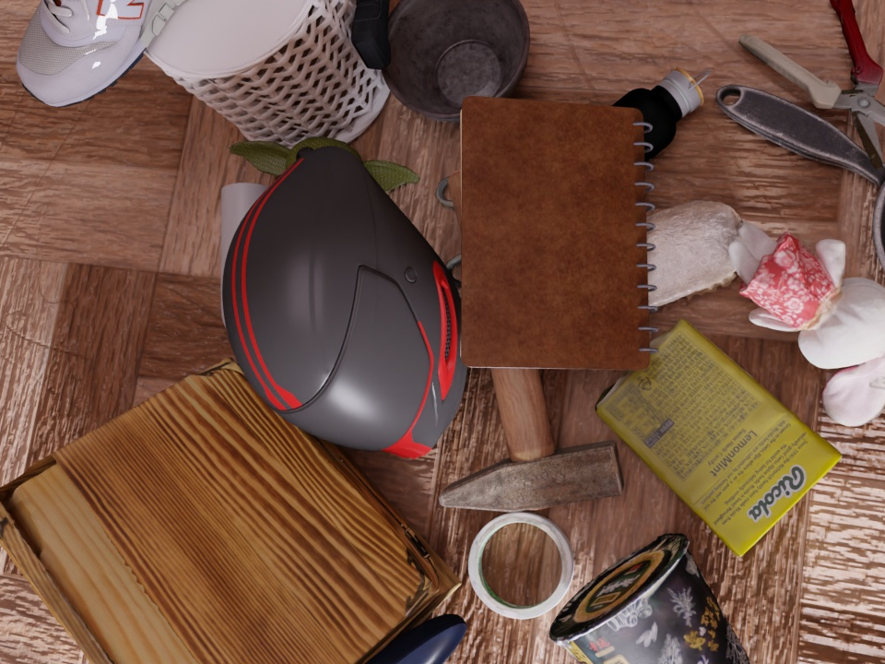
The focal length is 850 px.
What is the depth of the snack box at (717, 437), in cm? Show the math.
Edges: (651, 342), (804, 495)
True size ~ 18.7 cm
Size in the image = sqrt((804 - 651)**2 + (495 - 342)**2) = 216 px
Distance from the camera = focal length * true size / size in the image = 850 * 18.7 / 216 = 73.6 cm
